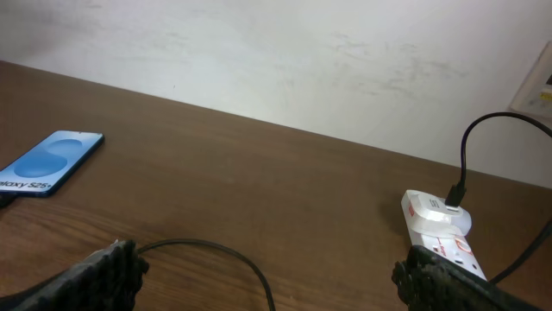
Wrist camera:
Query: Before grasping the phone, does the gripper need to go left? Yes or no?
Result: yes
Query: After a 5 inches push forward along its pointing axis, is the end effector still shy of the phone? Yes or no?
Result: yes
